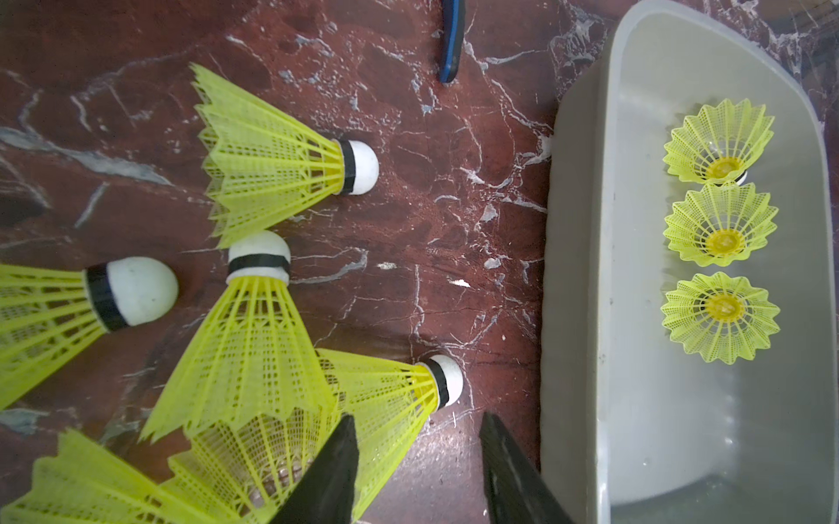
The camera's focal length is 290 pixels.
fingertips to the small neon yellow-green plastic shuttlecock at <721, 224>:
30.6 cm
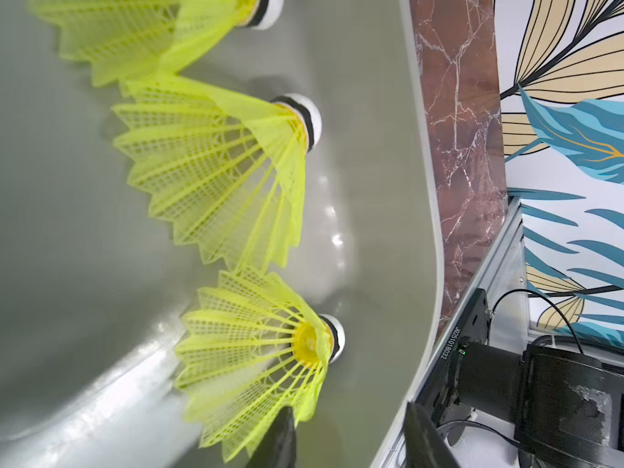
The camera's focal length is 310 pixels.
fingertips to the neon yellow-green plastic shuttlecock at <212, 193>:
9.5 cm
